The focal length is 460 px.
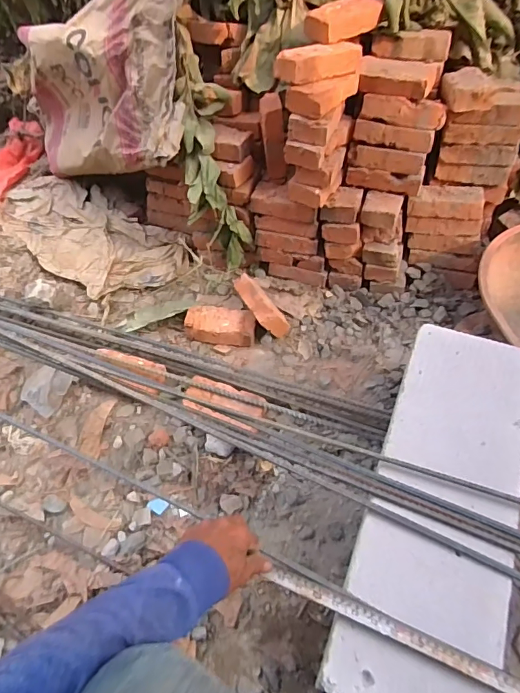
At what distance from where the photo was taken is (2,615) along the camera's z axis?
2.302ft

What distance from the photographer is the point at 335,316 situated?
1.051 metres

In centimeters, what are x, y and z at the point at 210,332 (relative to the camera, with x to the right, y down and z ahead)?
(-10.8, -3.0, 100.2)

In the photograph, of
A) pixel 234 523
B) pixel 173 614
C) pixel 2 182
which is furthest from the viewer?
pixel 2 182

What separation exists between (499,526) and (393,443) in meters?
0.176

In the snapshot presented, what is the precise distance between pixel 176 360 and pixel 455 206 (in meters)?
0.668

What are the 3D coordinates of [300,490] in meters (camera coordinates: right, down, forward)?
(0.072, 0.255, 0.818)

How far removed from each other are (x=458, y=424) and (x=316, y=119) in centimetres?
59.2

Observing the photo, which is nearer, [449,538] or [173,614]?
[173,614]

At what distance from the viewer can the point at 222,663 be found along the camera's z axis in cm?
67.3

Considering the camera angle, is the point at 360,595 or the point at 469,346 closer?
the point at 360,595

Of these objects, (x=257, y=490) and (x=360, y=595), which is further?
(x=257, y=490)

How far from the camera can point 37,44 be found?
3.455 feet

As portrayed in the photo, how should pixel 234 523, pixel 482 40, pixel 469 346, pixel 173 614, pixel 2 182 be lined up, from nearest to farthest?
pixel 173 614, pixel 234 523, pixel 469 346, pixel 482 40, pixel 2 182

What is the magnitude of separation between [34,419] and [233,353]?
0.427 m

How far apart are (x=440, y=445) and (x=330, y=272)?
49.6 centimetres

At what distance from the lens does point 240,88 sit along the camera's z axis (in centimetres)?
102.1

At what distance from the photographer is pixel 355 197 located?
978mm

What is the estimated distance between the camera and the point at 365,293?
3.499ft

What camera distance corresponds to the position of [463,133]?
923mm

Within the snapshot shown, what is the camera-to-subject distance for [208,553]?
1.712ft

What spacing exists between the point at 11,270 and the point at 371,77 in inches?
36.81

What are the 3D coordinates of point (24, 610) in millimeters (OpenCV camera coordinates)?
(-367, 411, 722)
